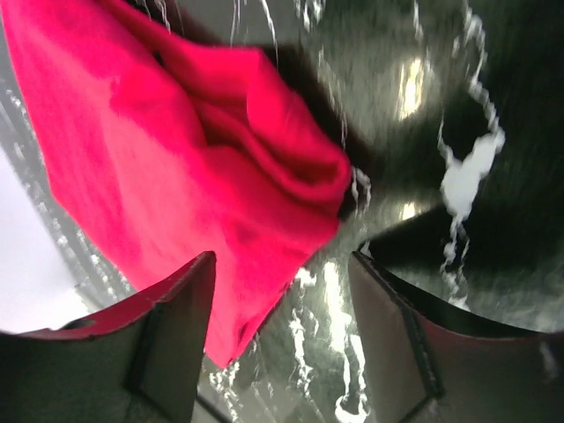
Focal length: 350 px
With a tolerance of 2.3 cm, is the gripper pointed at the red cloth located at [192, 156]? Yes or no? no
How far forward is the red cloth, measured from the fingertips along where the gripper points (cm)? 1.9
